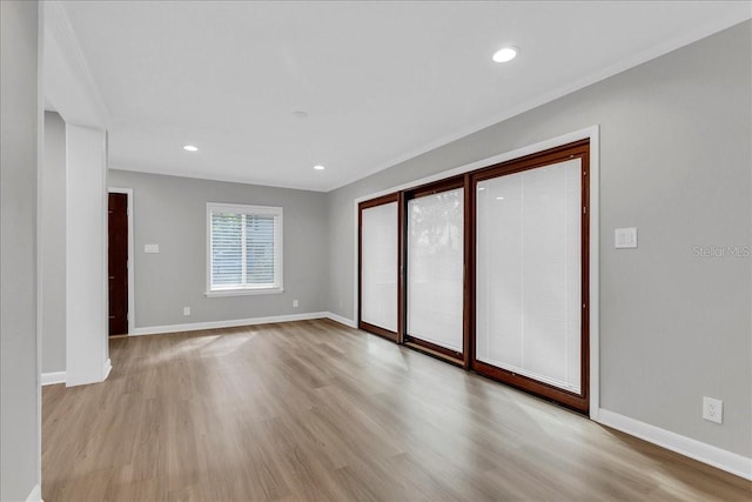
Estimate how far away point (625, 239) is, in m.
2.400
